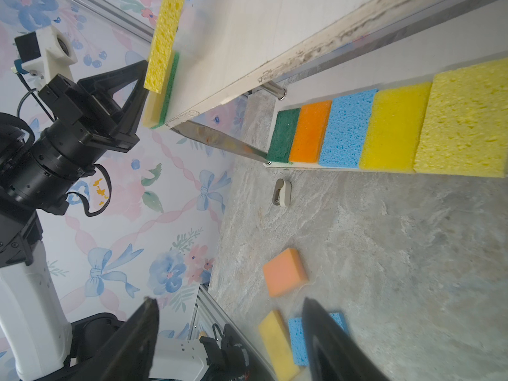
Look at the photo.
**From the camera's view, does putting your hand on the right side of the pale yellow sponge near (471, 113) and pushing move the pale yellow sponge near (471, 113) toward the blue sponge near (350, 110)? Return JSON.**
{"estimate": "yes"}

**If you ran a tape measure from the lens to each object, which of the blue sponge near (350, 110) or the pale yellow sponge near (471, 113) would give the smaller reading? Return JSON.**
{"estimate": "the pale yellow sponge"}

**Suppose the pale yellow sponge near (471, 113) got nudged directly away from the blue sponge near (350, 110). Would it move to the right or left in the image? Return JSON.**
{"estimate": "right"}

